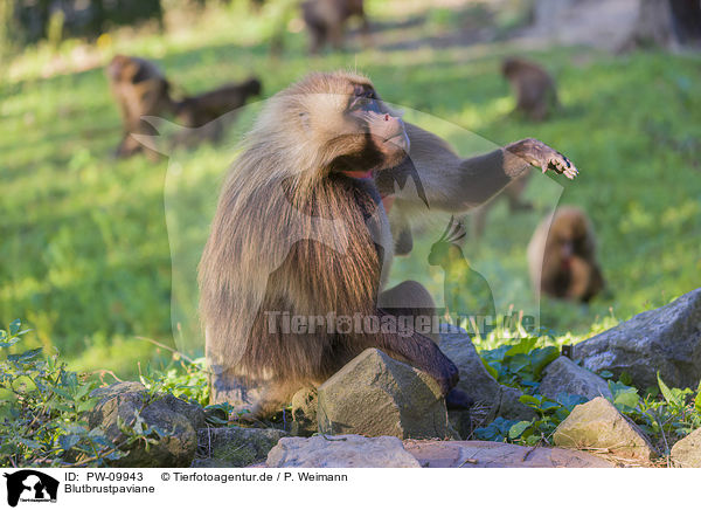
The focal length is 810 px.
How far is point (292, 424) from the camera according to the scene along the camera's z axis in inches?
141

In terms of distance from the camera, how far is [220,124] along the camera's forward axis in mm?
8805

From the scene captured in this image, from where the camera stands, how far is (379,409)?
125 inches

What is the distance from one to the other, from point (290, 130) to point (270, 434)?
4.24ft

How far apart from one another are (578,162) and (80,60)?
406 inches

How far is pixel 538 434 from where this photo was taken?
3.37 meters

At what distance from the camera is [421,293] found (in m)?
3.73

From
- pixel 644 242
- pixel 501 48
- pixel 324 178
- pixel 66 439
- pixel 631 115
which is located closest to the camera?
pixel 66 439

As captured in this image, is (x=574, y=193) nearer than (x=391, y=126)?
No

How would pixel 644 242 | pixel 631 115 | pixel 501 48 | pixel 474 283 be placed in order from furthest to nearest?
pixel 501 48, pixel 631 115, pixel 644 242, pixel 474 283

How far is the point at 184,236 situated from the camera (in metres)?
6.12

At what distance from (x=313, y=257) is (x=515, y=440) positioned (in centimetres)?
112

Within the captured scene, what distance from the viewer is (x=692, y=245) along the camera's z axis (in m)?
8.69

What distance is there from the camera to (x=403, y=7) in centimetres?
1900

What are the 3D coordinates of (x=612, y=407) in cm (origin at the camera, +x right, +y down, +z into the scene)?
(100, 58, 308)

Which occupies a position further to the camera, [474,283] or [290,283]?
[474,283]

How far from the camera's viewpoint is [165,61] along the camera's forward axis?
15.4 meters

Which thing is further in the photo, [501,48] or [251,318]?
[501,48]

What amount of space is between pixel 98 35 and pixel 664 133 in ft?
37.1

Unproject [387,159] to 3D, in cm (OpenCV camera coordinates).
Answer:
(15, -39, 336)

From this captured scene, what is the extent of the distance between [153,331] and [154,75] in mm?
4600

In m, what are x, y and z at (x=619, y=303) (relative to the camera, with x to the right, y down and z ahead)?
(2.45, 0.44, 7.39)

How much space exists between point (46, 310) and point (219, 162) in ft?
9.13
